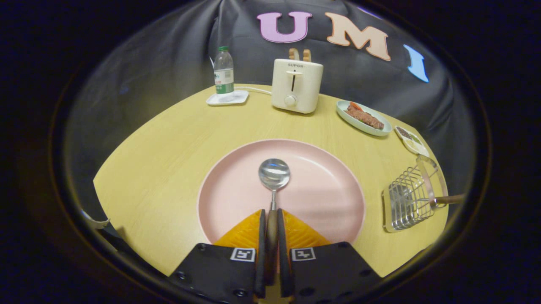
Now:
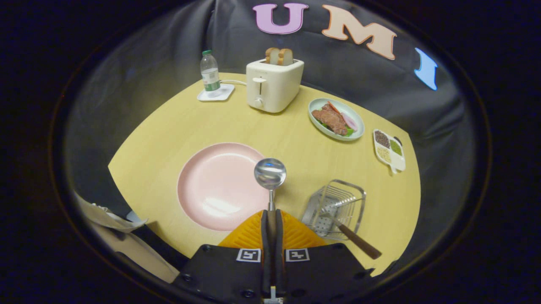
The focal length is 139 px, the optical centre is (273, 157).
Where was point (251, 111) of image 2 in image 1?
[278, 112]
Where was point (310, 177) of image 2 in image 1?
[373, 173]
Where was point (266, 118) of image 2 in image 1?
[298, 120]
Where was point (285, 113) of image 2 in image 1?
[316, 114]
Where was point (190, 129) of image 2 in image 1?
[205, 132]
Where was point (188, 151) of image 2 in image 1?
[207, 157]
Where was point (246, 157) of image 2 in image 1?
[301, 157]
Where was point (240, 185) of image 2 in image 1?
[307, 194]
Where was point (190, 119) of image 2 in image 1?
[202, 122]
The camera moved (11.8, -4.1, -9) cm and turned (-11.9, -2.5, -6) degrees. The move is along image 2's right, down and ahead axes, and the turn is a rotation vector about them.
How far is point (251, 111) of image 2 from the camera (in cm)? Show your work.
Match in image 1: (278, 112)
Lens distortion: too large to triangulate
Depth by eye ≈ 41.5 cm
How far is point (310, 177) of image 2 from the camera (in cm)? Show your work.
Match in image 1: (373, 173)
Lens distortion: too large to triangulate
Depth by eye ≈ 30.5 cm
